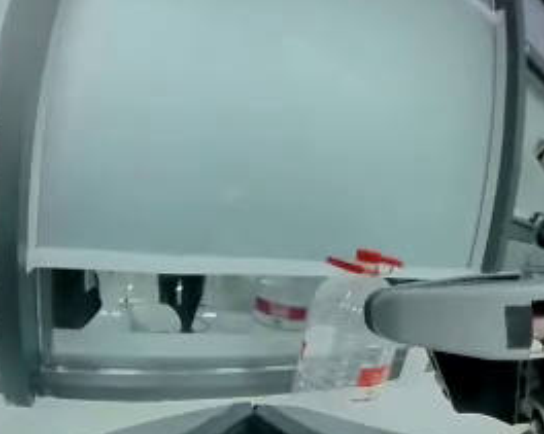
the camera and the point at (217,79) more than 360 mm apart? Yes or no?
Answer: Yes
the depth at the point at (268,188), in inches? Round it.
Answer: 35 in
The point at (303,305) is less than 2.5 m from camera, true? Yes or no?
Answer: Yes
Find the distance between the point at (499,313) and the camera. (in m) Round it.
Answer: 0.12 m
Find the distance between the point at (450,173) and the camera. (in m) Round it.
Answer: 1.16 m
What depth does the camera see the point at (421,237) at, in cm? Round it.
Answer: 113 cm
